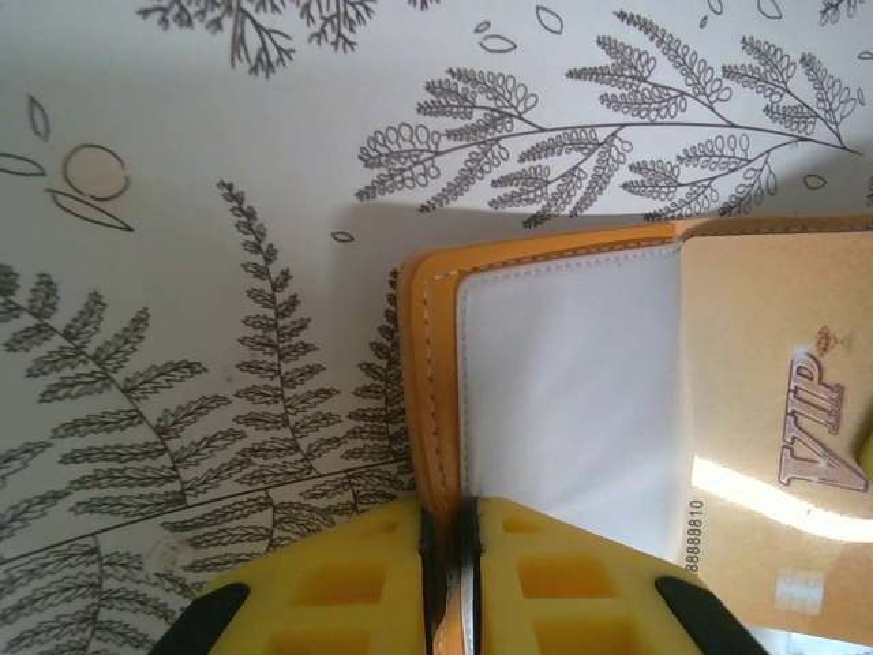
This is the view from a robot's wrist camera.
Q: If this photo were printed on thin paper and viewed from the printed side, on which side would the beige card at (776, 354) be: right or left?
A: Right
Q: If the camera were rotated 180 degrees about its viewing axis, would the beige card at (776, 354) appear to the right of the gripper?
A: No
